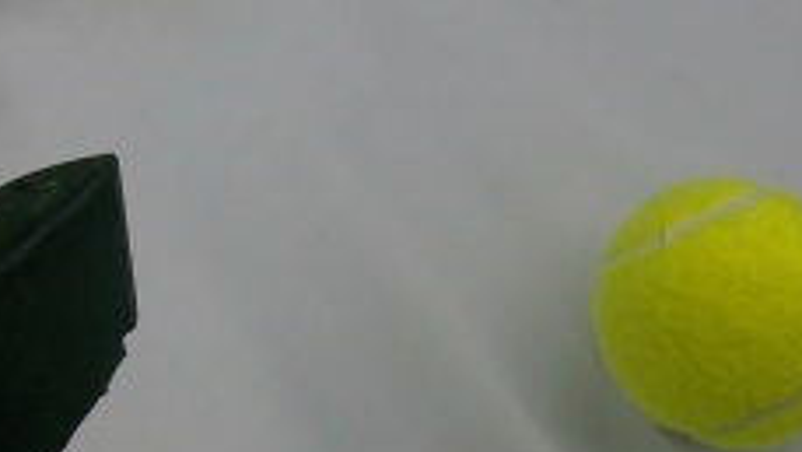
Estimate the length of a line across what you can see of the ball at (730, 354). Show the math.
Real span ~ 6.3 cm
Edge pixels: (730, 180), (730, 450)
Span in the image = 450 - 180 = 270 px
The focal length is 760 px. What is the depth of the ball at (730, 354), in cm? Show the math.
Depth = focal length * real span / span in the image = 760 * 6.3 / 270 = 17.7 cm
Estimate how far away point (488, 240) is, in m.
0.243
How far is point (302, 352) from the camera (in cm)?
22.1
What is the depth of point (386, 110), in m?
0.270
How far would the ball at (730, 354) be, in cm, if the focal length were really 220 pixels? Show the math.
Depth = focal length * real span / span in the image = 220 * 6.3 / 270 = 5.1 cm
